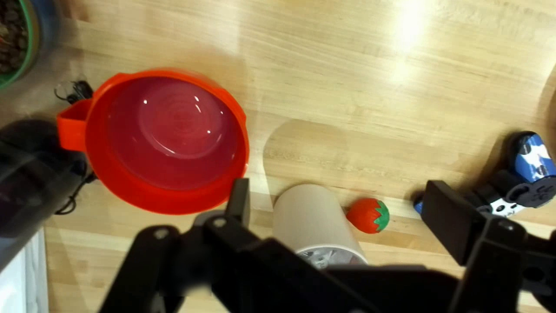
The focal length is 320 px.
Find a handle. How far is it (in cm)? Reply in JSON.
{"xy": [72, 116], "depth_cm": 27.5}
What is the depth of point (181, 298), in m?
0.111
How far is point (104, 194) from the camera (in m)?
0.384
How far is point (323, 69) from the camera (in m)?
0.327
